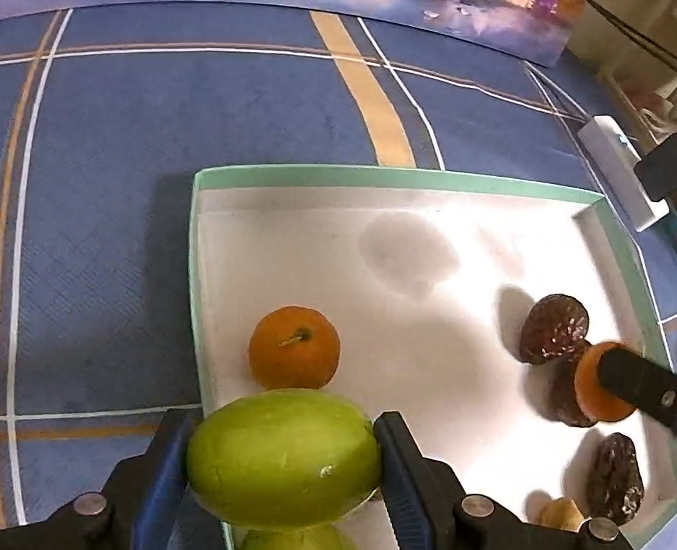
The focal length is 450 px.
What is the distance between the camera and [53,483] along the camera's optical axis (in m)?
0.130

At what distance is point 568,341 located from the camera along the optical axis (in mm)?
213

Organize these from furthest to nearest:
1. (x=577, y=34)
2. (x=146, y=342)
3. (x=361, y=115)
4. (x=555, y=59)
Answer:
1. (x=577, y=34)
2. (x=555, y=59)
3. (x=361, y=115)
4. (x=146, y=342)

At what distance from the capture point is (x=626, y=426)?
24.0 cm

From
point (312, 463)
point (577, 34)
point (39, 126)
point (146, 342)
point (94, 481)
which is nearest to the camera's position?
point (312, 463)

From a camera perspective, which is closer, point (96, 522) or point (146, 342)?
point (96, 522)

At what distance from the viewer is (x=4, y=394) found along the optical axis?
13.6 centimetres

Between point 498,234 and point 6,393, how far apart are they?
274mm

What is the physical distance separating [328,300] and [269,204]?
0.054 m

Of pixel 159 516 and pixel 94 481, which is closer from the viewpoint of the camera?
pixel 159 516

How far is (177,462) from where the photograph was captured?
0.294 ft

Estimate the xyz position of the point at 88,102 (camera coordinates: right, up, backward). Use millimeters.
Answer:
(-136, 100, -207)

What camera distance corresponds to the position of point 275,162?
22.5cm

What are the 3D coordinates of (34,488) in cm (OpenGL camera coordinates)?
(-11.4, -8.2, -12.6)

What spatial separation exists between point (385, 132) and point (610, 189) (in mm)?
255

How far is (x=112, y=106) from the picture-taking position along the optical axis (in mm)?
211

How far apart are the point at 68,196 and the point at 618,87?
683 millimetres

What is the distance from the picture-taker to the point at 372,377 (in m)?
0.193

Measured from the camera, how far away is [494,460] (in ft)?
0.643

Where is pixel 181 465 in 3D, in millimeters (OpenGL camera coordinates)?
(-36, -45, -92)

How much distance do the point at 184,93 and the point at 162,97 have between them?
13 millimetres

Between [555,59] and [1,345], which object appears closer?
[1,345]

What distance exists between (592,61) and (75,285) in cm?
70.3
